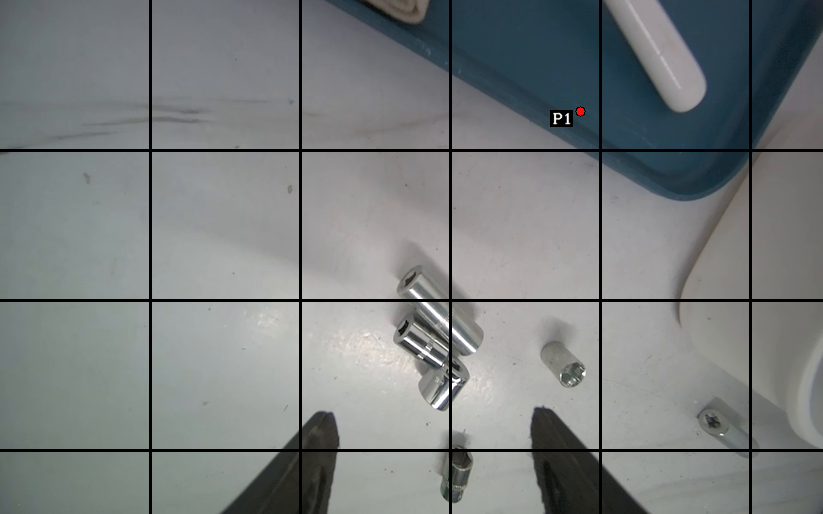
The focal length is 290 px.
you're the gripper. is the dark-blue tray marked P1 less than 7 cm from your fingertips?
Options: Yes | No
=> No
